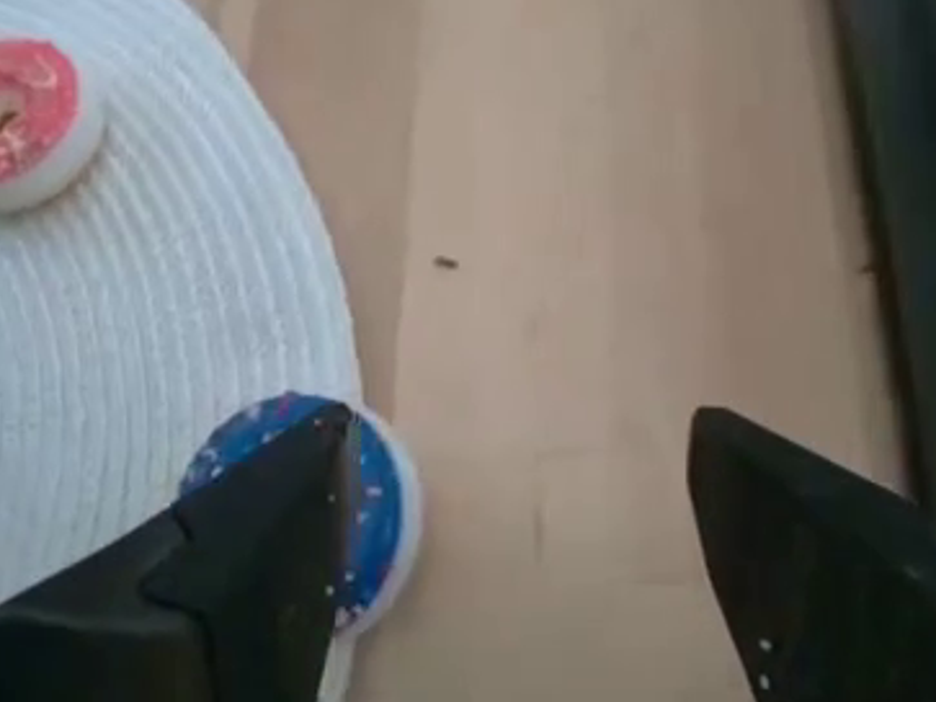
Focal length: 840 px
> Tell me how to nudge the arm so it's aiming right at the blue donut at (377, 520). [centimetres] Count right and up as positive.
[-2.1, -3.0]
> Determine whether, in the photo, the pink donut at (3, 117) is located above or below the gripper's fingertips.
above
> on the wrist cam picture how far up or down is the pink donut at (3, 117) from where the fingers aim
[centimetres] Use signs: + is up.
+3.2
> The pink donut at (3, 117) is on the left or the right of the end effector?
left
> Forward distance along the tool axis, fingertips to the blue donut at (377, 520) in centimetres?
3.3
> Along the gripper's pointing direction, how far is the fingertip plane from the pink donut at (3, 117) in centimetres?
11.4
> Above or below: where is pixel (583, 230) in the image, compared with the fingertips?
above
